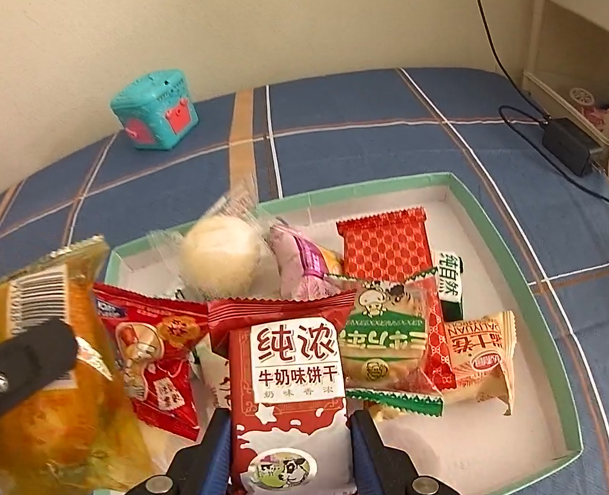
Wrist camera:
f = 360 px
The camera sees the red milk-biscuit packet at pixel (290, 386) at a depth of 4 in.
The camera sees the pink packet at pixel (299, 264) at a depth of 8 in.
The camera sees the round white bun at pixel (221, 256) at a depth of 9 in.
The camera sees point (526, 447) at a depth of 6 in.
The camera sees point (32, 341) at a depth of 3 in.
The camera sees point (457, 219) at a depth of 11 in.
